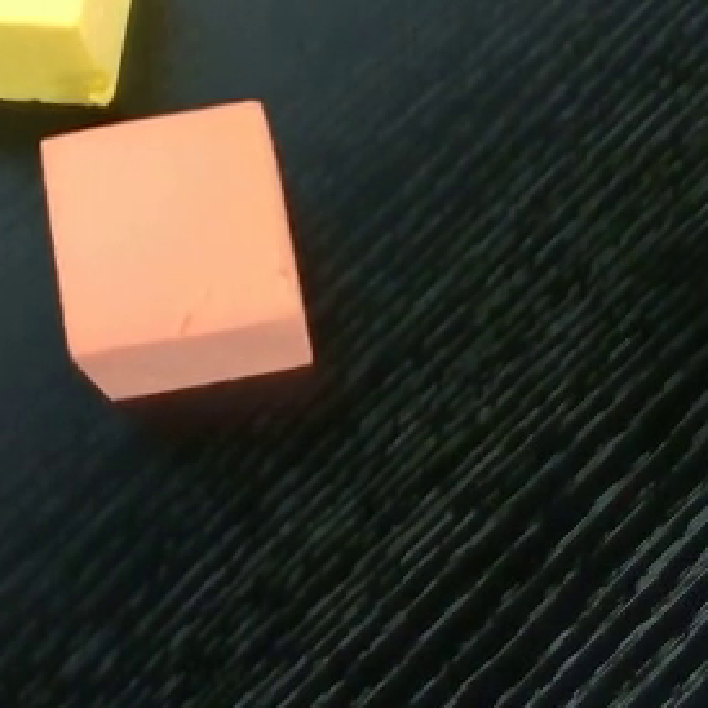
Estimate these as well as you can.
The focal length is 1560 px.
Before the grasp: does the orange cube fit within a 5 centimeters grip aperture? (yes/no) -> yes
Along the viewing direction, how far away is the orange cube, in centimetres? -> 23.5
